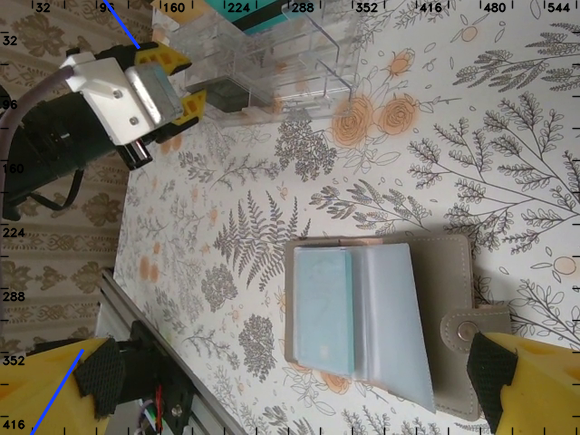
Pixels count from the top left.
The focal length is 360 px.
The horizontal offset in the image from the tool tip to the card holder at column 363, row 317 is 4.9 cm to the right.
